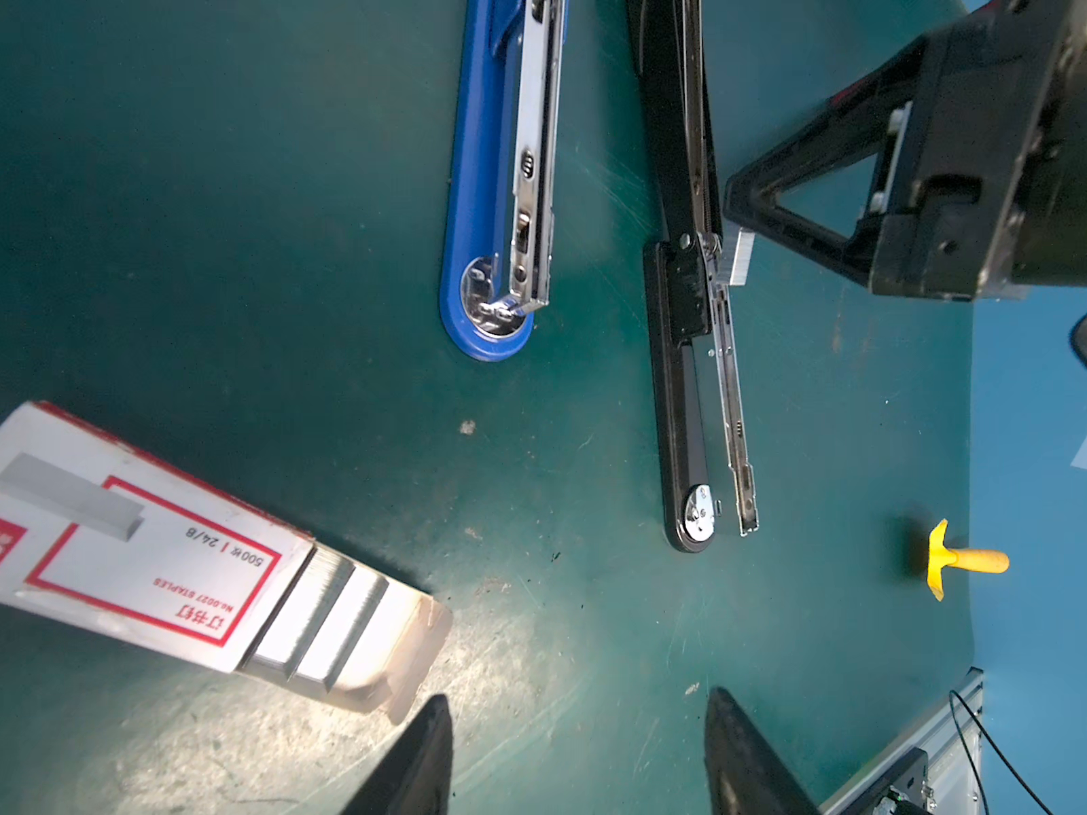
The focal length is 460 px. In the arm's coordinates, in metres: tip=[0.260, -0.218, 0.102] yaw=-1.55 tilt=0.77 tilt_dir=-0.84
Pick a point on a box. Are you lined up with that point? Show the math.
Box: at (76, 530)
Spot straight below the gripper: (430, 594)
Offset right in the picture ≈ -0.086 m
Offset up in the picture ≈ 0.031 m
Picture right, in the arm's axes = (cos(yaw), sin(yaw)) = (cos(-1.55), sin(-1.55)) = (0.021, -1.000)
Picture up, in the arm's axes = (-sin(yaw), cos(yaw)) = (1.000, 0.021)
Move = offset right × picture right + offset up × picture up = -0.086 × (0.021, -1.000) + 0.031 × (1.000, 0.021) = (0.029, 0.087) m
Target = tip + move = (0.260, -0.218) + (0.029, 0.087) = (0.289, -0.131) m
Length of the move = √(0.029² + 0.087²) = 0.092 m
Lined up (within 0.02 m)? 0.092 ≥ 0.02, so no
